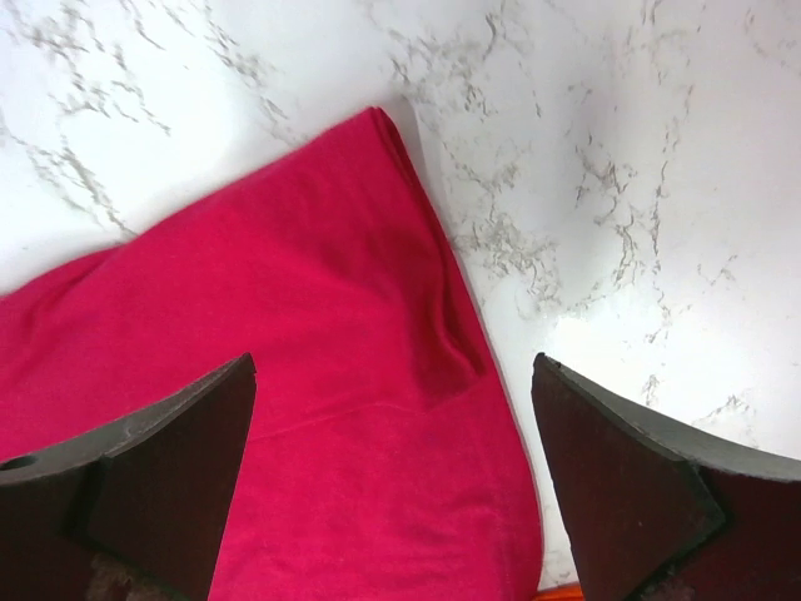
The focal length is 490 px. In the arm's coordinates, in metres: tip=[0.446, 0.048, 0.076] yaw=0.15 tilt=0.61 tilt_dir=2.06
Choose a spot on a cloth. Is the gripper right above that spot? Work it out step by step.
Cloth: at (384, 487)
Spot straight below the gripper: (423, 313)
Gap right in the image ≈ -0.021 m
Gap up in the image ≈ -0.096 m
Image right, in the arm's axes = (cos(yaw), sin(yaw)) = (cos(0.15), sin(0.15)) = (0.989, 0.149)
Image up, in the arm's axes = (-sin(yaw), cos(yaw)) = (-0.149, 0.989)
Move = gap right × image right + gap up × image up = -0.021 × (0.989, 0.149) + (-0.096) × (-0.149, 0.989) = (-0.006, -0.098) m
New position = tip + move = (0.446, 0.048) + (-0.006, -0.098) = (0.440, -0.050) m
Length of the move = √((-0.006)² + (-0.098)²) = 0.098 m
Lined up (within 0.02 m)? 0.098 ≥ 0.02, so no
